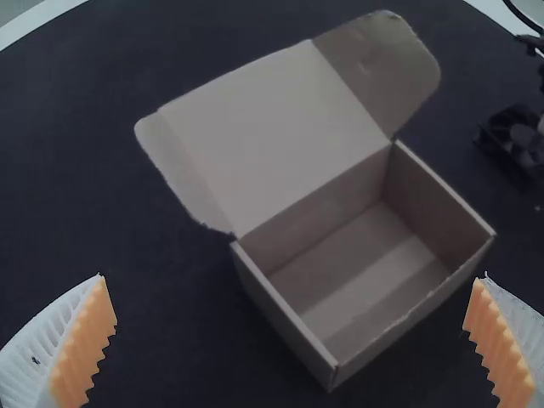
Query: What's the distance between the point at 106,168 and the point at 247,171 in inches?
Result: 9.2
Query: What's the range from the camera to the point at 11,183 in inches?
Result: 20.1
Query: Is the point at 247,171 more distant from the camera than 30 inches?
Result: no
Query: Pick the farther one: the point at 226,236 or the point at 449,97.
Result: point at 449,97
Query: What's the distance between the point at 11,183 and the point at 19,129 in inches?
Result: 4.1
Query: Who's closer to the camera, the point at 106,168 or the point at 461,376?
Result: point at 461,376
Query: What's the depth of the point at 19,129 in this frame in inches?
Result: 22.3
